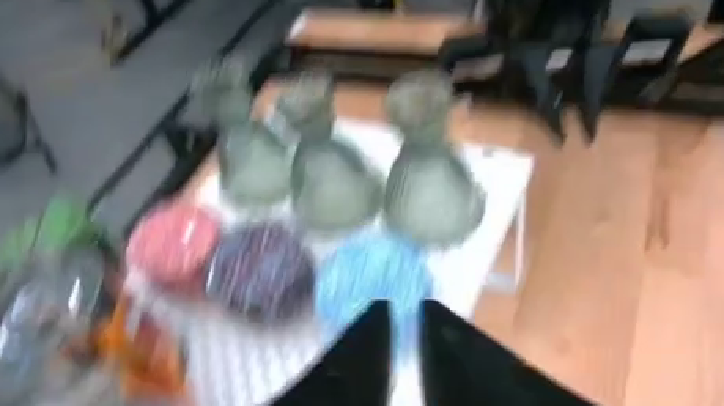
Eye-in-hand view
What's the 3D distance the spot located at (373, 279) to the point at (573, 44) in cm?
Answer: 27 centimetres
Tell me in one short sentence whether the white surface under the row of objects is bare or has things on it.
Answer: It has several things on it.
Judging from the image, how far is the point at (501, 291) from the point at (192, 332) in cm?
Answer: 28 centimetres
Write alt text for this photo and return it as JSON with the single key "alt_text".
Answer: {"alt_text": "Blurry view from above a gripper of three grey-green objects and three rounded pink, dark and light blue items on a white surface, with a wooden surface to the right."}
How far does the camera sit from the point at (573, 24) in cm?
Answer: 41 centimetres
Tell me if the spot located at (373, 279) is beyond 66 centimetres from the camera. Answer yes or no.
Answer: no
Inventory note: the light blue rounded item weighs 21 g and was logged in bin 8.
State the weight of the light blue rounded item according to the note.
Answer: 21 g
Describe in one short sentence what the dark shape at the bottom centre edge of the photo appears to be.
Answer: It appears to be the black gripper of the camera's own robot or hand-held tool.
